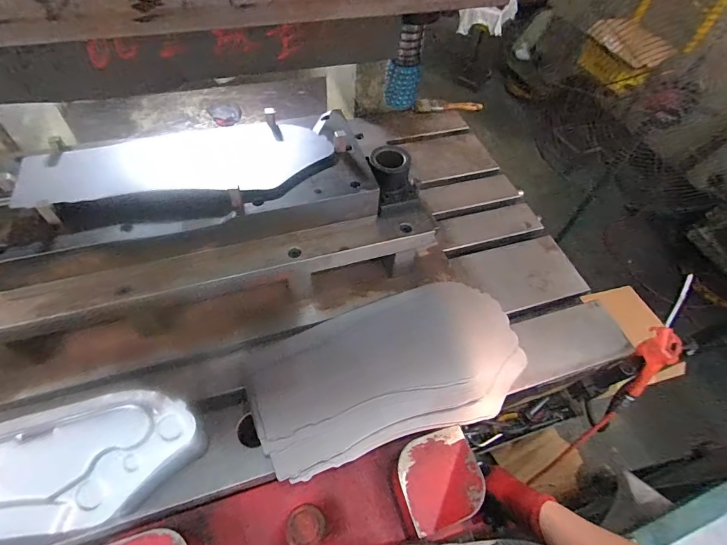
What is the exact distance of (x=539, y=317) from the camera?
0.774m

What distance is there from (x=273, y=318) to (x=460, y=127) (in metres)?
0.796

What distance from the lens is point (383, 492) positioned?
0.615 metres

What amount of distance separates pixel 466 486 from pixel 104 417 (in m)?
0.487

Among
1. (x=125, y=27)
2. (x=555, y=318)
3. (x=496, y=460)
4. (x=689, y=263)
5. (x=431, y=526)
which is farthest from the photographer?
(x=689, y=263)

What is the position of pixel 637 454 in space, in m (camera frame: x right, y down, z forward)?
(1.178, 0.781, 1.667)

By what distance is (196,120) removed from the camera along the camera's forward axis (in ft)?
4.852

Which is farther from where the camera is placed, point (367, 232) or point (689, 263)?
point (689, 263)

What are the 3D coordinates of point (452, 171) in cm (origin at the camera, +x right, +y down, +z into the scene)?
(23.0, -26.2, 100.6)

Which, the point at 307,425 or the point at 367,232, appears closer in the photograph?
the point at 307,425

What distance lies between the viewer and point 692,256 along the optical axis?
2130 mm

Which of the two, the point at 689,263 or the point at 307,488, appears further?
the point at 689,263

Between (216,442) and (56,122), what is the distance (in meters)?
1.148

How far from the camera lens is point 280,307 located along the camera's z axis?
0.698m

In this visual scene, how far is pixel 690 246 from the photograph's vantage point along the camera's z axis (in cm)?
210.7

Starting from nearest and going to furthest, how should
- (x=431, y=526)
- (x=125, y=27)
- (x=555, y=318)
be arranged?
(x=125, y=27) → (x=431, y=526) → (x=555, y=318)

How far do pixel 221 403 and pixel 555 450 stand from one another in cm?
156.3

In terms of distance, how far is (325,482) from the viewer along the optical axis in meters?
0.622

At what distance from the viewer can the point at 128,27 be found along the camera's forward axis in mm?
308

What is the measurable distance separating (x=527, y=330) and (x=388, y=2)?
0.628 m

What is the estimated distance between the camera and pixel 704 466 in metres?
1.111

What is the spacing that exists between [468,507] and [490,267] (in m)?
0.438

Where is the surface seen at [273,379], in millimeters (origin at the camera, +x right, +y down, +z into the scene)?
(-144, 169, 615)
